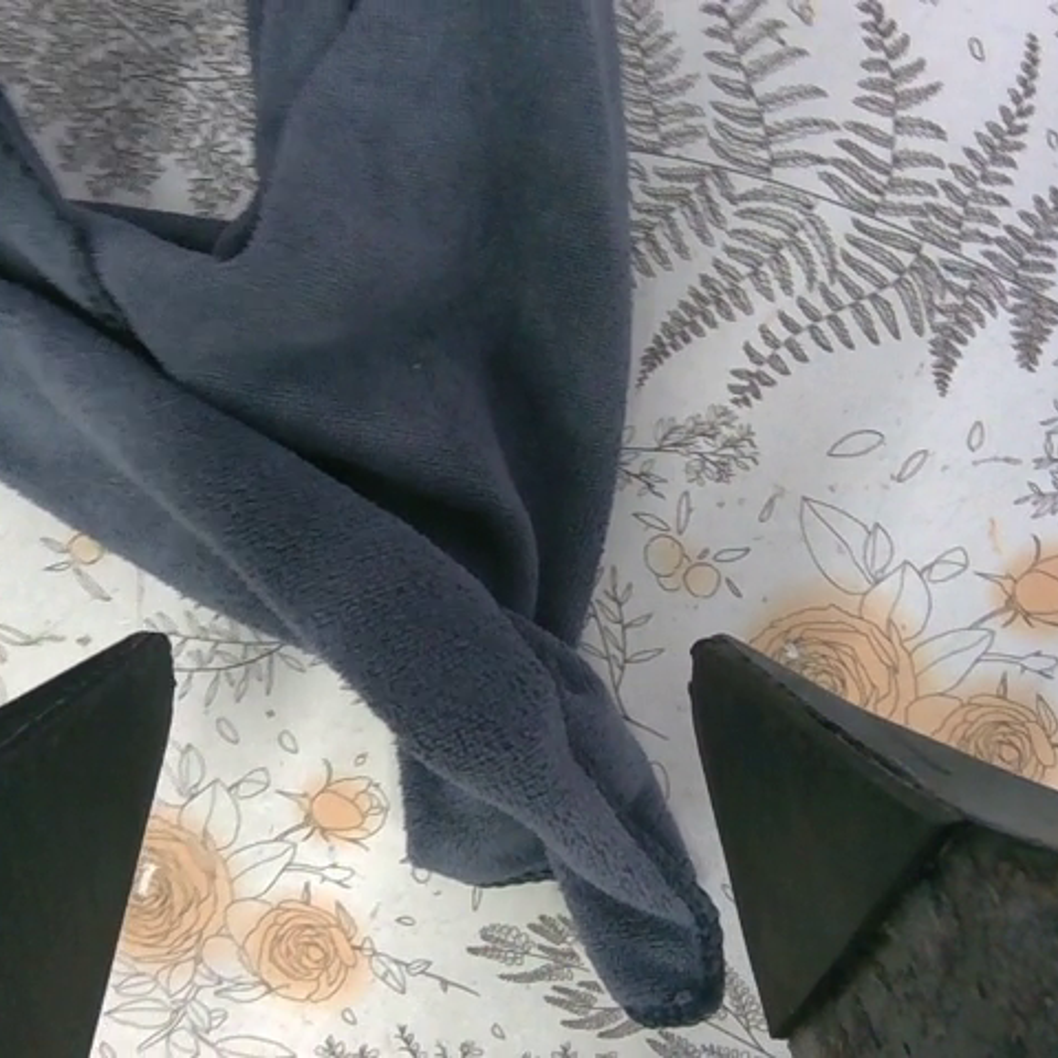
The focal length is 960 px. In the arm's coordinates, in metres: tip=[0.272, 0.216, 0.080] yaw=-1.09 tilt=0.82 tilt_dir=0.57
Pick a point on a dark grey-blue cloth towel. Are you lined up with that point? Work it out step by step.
Dark grey-blue cloth towel: at (298, 391)
Spot straight below the gripper: (446, 623)
Offset right in the image ≈ -0.029 m
Offset up in the image ≈ 0.044 m
Image right, in the arm's axes = (cos(yaw), sin(yaw)) = (cos(-1.09), sin(-1.09)) = (0.462, -0.887)
Image up, in the arm's axes = (-sin(yaw), cos(yaw)) = (0.887, 0.462)
Move = offset right × image right + offset up × image up = -0.029 × (0.462, -0.887) + 0.044 × (0.887, 0.462) = (0.026, 0.046) m
Target = tip + move = (0.272, 0.216) + (0.026, 0.046) = (0.298, 0.262) m
Length of the move = √(0.026² + 0.046²) = 0.053 m
Lined up (within 0.02 m)? 0.053 ≥ 0.02, so no
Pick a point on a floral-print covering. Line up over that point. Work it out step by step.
Floral-print covering: at (992, 441)
Spot straight below the gripper: (446, 623)
Offset right in the image ≈ 0.119 m
Offset up in the image ≈ 0.035 m
Image right, in the arm's axes = (cos(yaw), sin(yaw)) = (cos(-1.09), sin(-1.09)) = (0.462, -0.887)
Image up, in the arm's axes = (-sin(yaw), cos(yaw)) = (0.887, 0.462)
Move = offset right × image right + offset up × image up = 0.119 × (0.462, -0.887) + 0.035 × (0.887, 0.462) = (0.086, -0.089) m
Target = tip + move = (0.272, 0.216) + (0.086, -0.089) = (0.358, 0.127) m
Length of the move = √(0.086² + (-0.089)²) = 0.124 m
Lined up to begin with (within 0.02 m)? 0.124 ≥ 0.02, so no
